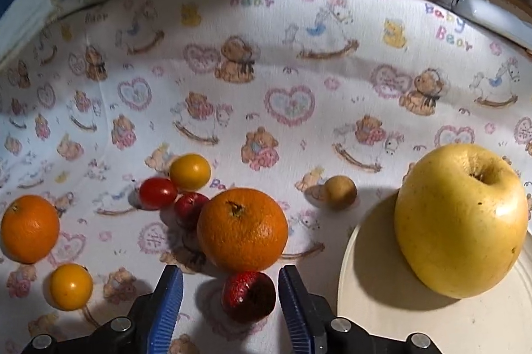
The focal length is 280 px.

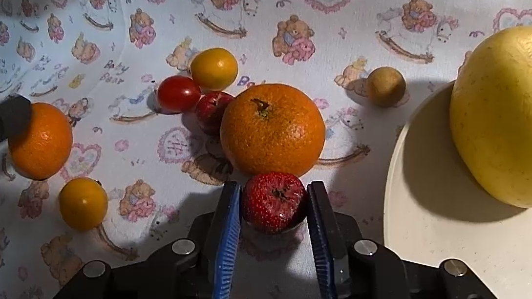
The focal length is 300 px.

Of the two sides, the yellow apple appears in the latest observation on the right.
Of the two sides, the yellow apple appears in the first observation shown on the right.
